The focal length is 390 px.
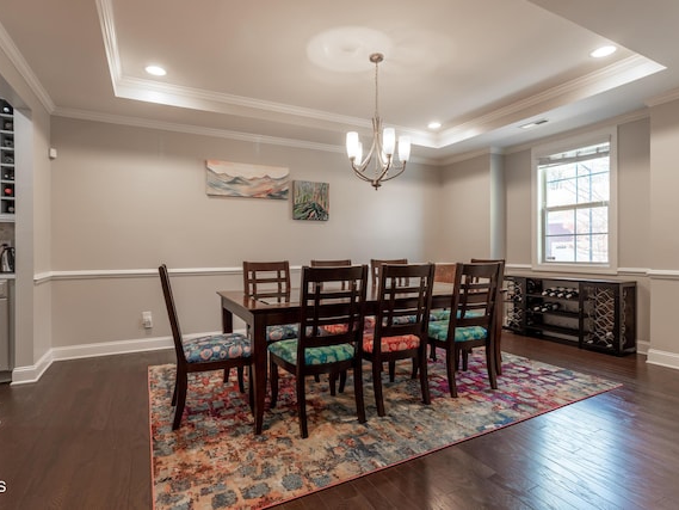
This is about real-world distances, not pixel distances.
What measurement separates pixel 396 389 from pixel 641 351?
2.84m

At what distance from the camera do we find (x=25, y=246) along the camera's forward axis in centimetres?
316

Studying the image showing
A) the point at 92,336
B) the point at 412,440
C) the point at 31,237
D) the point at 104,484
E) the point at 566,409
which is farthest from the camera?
the point at 92,336

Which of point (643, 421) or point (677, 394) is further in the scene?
point (677, 394)

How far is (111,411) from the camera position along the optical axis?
2.60 meters

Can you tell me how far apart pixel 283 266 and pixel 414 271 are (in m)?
1.51

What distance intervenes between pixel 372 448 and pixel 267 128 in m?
3.51

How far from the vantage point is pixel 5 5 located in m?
2.21

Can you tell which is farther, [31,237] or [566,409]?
[31,237]

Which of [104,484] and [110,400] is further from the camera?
[110,400]

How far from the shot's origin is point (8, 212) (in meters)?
3.33

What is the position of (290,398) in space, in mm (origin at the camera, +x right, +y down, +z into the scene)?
(-344, 1014, 2771)

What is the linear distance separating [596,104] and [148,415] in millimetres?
4562

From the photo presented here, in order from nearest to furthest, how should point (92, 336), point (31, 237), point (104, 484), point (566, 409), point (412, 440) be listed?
point (104, 484) < point (412, 440) < point (566, 409) < point (31, 237) < point (92, 336)

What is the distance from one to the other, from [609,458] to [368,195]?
4027 millimetres

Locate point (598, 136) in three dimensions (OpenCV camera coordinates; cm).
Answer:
(286, -130, 424)

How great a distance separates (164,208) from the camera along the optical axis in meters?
4.24

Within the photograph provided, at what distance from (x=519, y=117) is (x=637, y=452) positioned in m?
3.32

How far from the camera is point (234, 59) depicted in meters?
3.17

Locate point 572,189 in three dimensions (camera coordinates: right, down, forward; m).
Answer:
(2.80, -0.79, 4.62)

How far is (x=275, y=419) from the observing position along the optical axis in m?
2.42

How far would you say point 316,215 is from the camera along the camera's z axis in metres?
4.99

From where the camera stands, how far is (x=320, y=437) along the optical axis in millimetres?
2185
